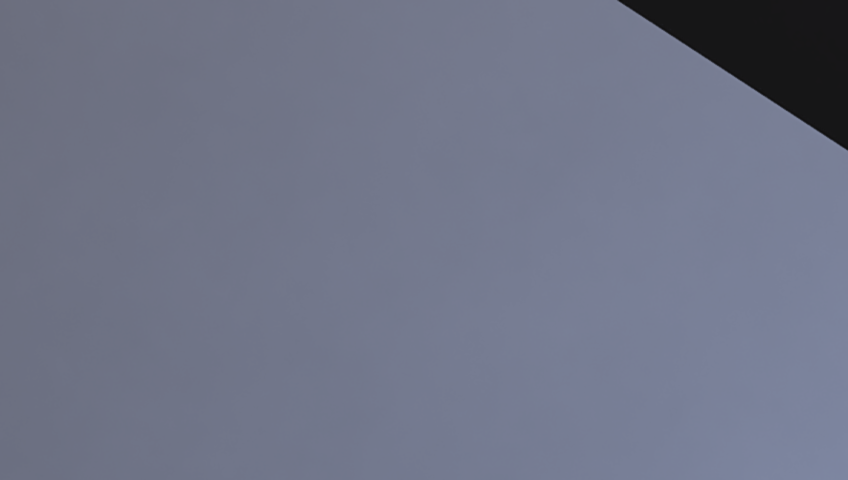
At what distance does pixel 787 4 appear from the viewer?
1.106 ft

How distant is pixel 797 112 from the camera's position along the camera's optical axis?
0.353m

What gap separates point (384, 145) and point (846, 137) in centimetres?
65.4

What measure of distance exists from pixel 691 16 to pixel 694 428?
633 millimetres

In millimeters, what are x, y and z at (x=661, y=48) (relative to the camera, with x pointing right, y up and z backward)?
(82, 66, -1005)

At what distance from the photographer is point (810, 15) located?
33.6cm

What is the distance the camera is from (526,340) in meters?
0.981

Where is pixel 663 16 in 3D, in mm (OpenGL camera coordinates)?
(29, 27, -355)

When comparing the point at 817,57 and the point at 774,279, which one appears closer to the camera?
the point at 817,57

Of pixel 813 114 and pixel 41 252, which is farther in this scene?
pixel 41 252

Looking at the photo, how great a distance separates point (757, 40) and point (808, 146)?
65.9 cm

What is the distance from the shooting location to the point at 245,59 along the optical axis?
100.5 centimetres

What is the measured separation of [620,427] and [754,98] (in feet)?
0.406

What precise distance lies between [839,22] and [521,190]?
660mm

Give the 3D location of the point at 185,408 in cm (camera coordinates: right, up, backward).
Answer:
(-8.0, -5.6, -97.7)

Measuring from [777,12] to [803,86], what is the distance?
1.1 centimetres

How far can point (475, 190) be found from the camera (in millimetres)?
994

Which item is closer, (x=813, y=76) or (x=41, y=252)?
(x=813, y=76)

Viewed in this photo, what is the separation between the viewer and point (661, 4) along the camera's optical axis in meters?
0.353

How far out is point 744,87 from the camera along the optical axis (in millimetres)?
1001

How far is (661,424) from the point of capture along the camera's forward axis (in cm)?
97.4
